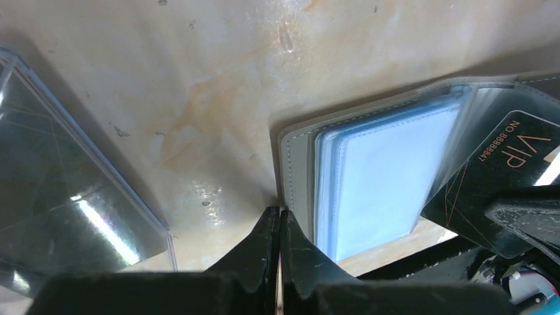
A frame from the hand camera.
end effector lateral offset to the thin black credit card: 4.2 inches to the right.
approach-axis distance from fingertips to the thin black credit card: 0.5 inches.
